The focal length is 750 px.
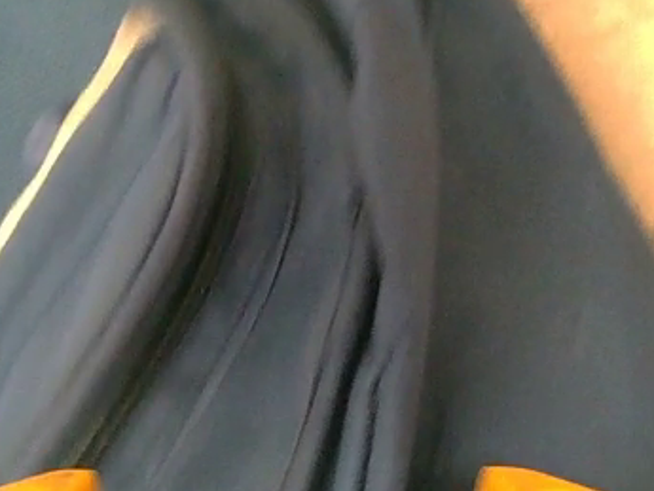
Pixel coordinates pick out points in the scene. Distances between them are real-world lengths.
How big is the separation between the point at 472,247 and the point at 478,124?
1.18 inches

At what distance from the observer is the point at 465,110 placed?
18.0cm

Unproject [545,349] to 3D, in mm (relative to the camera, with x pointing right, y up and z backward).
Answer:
(48, -23, -167)

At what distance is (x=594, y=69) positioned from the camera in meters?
0.194

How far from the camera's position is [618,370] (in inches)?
6.55

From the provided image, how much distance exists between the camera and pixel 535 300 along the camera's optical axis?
17.1 centimetres

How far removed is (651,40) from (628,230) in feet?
0.159

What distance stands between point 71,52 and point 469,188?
102 mm

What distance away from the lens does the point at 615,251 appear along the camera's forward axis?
175 millimetres

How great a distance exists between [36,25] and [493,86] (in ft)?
0.393

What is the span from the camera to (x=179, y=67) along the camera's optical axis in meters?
0.147

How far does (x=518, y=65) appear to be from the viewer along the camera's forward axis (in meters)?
0.186

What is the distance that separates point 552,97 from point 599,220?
32mm

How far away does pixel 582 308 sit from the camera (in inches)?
6.71

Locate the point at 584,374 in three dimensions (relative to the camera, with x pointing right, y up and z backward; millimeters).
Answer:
(56, -28, -165)

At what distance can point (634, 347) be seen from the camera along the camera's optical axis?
0.553 ft

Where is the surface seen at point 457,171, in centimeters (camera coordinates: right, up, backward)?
(3.0, 1.7, -17.6)
